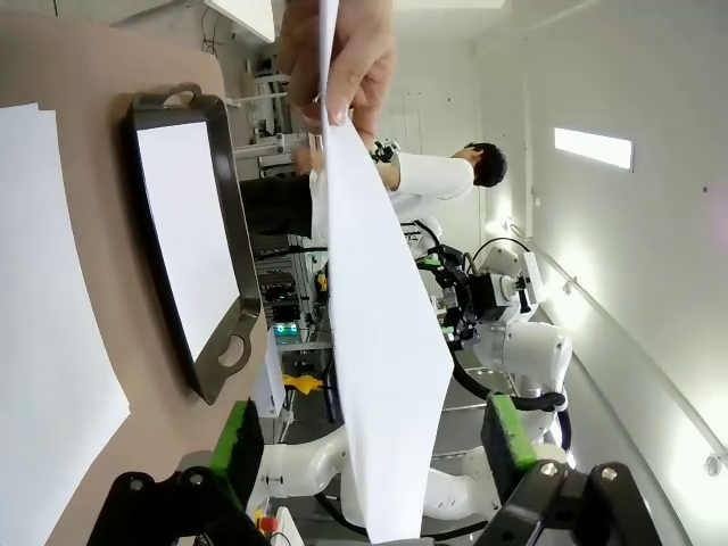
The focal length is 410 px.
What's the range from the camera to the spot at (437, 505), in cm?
80.8cm or so.

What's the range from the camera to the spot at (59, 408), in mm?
Depth: 254mm.

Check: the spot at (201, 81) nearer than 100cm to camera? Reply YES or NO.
YES

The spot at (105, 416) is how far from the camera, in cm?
The depth is 31.2cm.

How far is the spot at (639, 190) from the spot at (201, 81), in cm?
I get 254.7cm.

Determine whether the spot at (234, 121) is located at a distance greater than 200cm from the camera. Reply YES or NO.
YES

